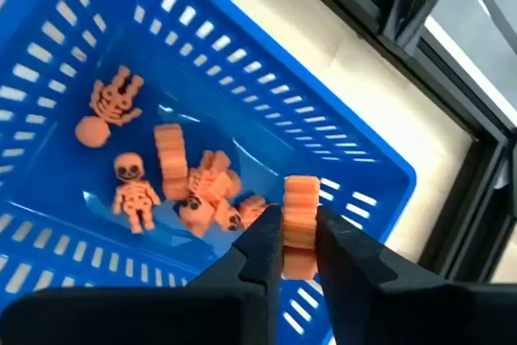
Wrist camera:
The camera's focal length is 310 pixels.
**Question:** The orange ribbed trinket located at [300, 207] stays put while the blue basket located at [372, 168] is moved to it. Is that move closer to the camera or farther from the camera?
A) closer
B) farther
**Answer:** A

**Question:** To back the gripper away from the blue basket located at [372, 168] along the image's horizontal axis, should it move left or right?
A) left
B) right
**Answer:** A

